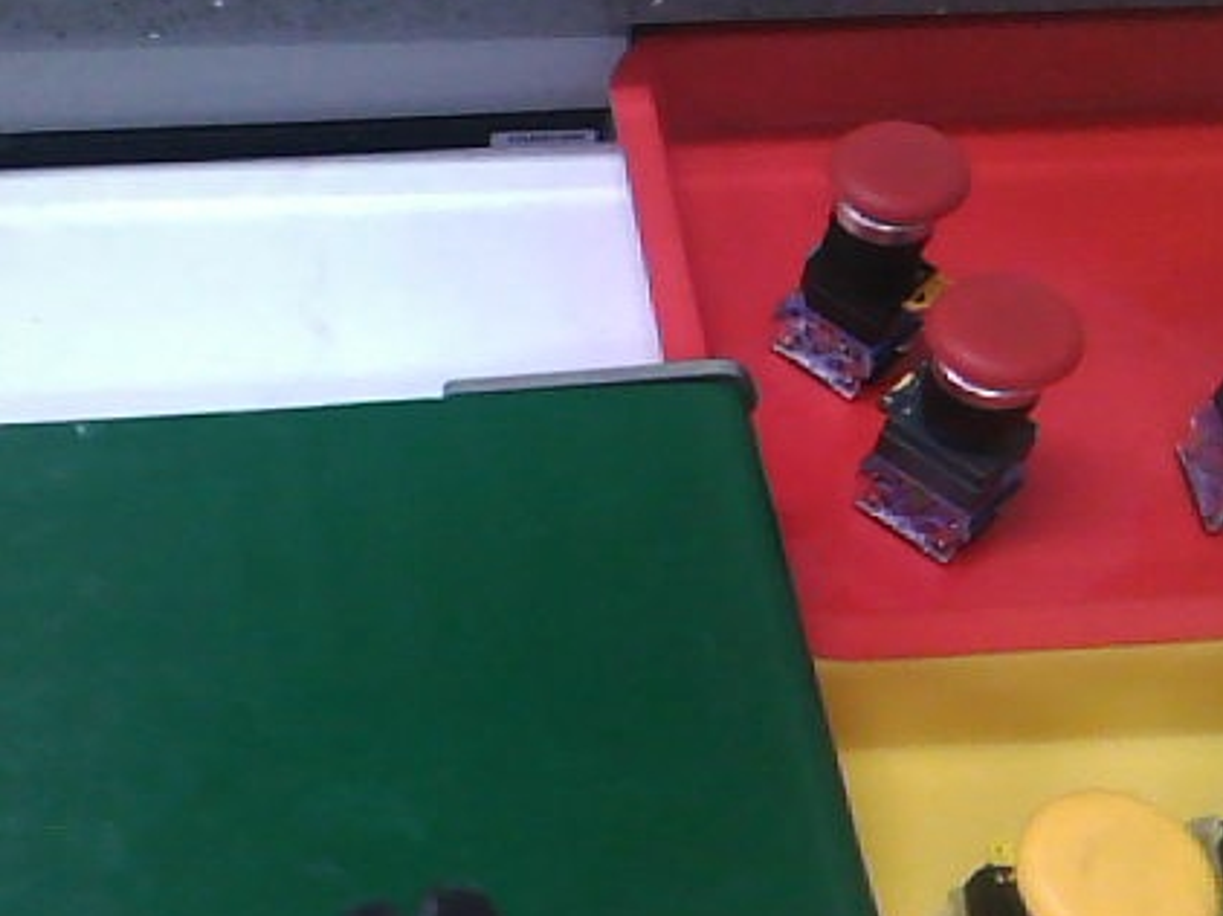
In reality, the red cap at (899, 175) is 4 centimetres wide.
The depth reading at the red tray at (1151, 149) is 50 centimetres.
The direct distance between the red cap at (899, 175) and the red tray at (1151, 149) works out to 17 centimetres.
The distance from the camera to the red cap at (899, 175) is 39 centimetres.
